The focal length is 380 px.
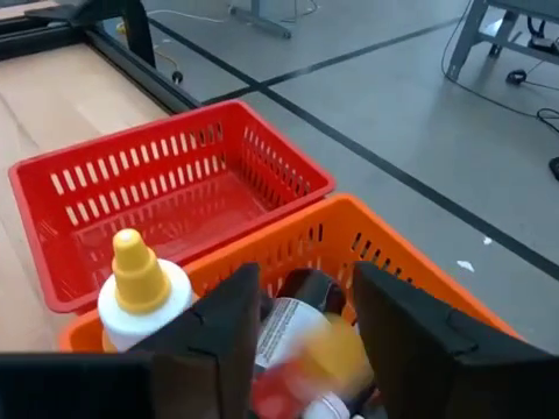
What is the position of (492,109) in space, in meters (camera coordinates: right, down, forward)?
(1.158, -0.543, 2.083)

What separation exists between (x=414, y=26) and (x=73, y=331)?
3.327 m

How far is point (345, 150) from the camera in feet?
5.675

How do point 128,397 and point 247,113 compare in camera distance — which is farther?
point 247,113

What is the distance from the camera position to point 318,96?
6.816 ft

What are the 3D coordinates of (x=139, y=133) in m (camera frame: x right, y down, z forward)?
(-0.089, -0.048, 0.237)

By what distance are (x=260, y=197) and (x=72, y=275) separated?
0.428 feet

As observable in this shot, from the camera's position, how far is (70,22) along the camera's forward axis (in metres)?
0.439

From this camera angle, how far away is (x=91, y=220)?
0.806 feet

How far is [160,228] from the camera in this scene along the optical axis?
25.2 cm

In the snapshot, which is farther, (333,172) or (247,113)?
(333,172)

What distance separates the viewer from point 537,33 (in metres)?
2.299

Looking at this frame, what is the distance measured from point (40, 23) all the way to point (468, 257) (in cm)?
136.0

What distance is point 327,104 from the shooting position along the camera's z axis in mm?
2022

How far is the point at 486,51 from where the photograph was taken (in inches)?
104.05

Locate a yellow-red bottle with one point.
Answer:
[309,348]

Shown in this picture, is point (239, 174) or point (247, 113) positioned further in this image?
point (239, 174)

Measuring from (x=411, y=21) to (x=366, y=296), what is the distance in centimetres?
339.9
